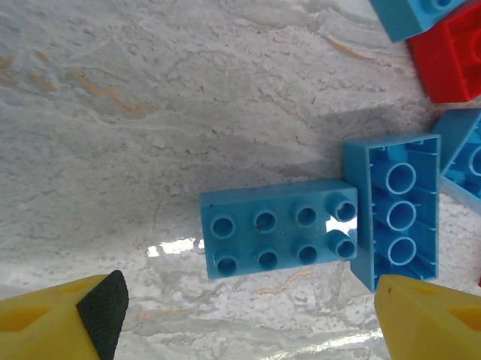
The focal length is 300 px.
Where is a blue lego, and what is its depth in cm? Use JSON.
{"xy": [296, 224], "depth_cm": 11.7}
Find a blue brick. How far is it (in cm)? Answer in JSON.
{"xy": [406, 19], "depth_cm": 11.1}
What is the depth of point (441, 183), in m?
0.130
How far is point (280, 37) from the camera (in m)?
0.120
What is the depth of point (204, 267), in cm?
13.7
